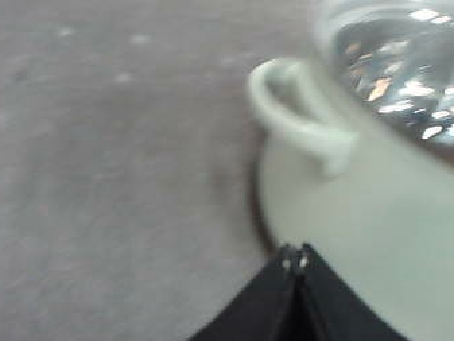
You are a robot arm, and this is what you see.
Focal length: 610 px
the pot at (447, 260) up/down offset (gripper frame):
Down: 7.8 cm
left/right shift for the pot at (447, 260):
Right: 7.0 cm
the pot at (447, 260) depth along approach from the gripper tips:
12.8 cm
